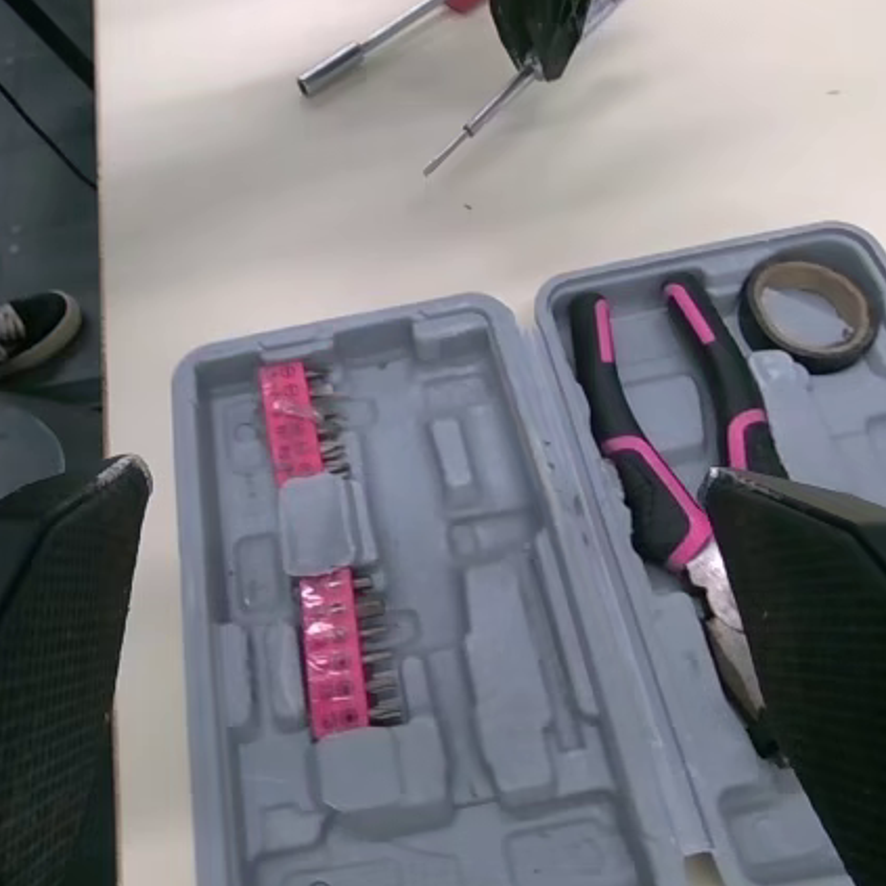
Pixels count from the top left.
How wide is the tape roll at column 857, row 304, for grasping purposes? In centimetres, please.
4.2 centimetres
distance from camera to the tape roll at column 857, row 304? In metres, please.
Somewhere near 0.264 metres.
